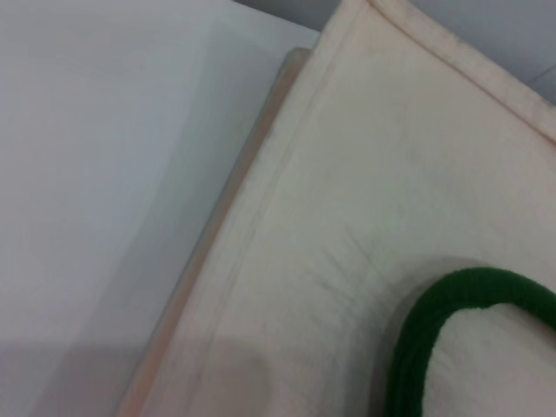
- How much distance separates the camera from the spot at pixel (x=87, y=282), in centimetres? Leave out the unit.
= 23.7
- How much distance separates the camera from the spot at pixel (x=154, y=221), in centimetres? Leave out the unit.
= 25.7
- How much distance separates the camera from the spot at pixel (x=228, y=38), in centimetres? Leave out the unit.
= 31.9
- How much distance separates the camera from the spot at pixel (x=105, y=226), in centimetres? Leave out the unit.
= 24.7
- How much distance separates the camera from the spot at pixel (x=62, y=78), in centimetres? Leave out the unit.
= 26.3
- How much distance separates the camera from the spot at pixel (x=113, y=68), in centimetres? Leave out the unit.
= 27.6
